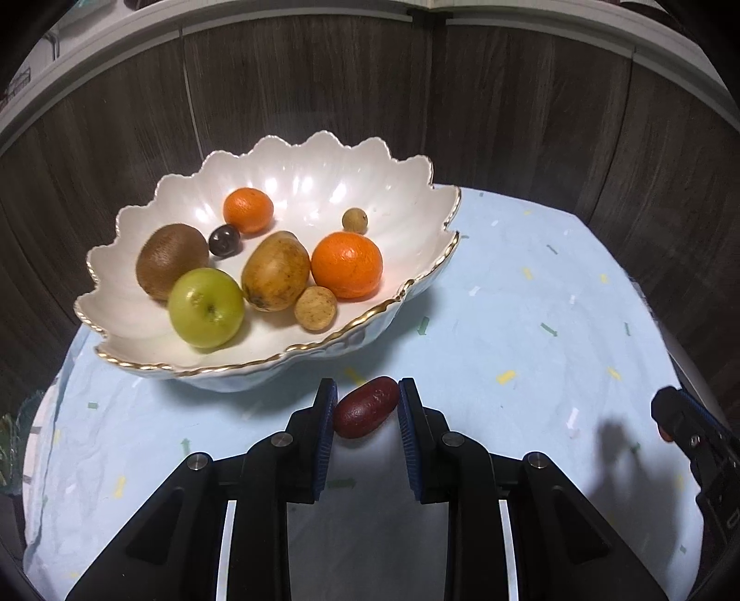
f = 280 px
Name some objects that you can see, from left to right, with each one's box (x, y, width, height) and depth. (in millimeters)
- white scalloped bowl: [75, 131, 385, 261], 268 mm
- brown kiwi: [136, 223, 73, 77], 161 mm
- green apple: [167, 268, 78, 81], 137 mm
- dark purple grape: [209, 224, 31, 34], 208 mm
- orange tangerine: [223, 188, 51, 46], 219 mm
- small tan longan: [294, 286, 43, 45], 156 mm
- orange tangerine: [311, 232, 72, 68], 161 mm
- small tan longan: [342, 208, 26, 26], 226 mm

